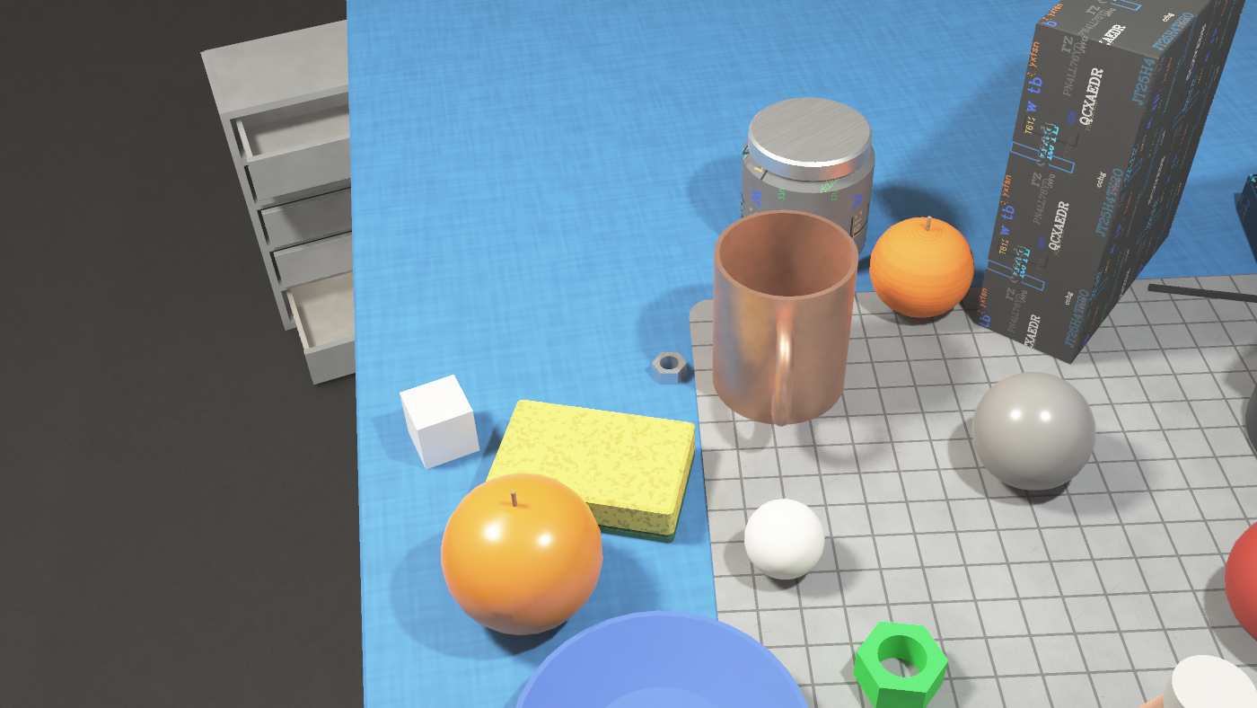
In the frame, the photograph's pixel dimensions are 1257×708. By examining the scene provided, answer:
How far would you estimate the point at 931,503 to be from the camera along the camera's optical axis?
70.9cm

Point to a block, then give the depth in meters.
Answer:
(440, 421), 0.725 meters

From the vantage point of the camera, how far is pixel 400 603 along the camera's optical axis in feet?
2.212

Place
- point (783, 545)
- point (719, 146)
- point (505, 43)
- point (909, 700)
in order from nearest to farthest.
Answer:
point (909, 700) < point (783, 545) < point (719, 146) < point (505, 43)

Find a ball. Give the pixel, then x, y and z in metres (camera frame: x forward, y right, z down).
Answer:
(784, 539), at (0.646, 0.081, 0.096)

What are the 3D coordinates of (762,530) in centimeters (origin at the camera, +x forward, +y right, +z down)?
(65.2, 7.0, 9.3)

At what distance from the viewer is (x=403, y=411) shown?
780mm

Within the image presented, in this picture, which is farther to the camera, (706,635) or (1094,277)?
(1094,277)

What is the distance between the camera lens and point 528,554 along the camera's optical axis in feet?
1.992

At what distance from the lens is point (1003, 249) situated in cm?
76.8

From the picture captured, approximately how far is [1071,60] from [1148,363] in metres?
0.220

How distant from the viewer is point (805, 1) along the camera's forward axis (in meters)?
1.150

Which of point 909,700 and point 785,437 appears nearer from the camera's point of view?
point 909,700

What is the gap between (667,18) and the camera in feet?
3.727

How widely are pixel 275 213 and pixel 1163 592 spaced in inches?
62.78

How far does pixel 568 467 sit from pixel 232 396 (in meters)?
1.451

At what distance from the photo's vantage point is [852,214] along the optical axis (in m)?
0.830

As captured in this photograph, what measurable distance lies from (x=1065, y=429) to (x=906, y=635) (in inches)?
5.78

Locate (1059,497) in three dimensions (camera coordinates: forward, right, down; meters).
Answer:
(0.709, 0.246, 0.082)
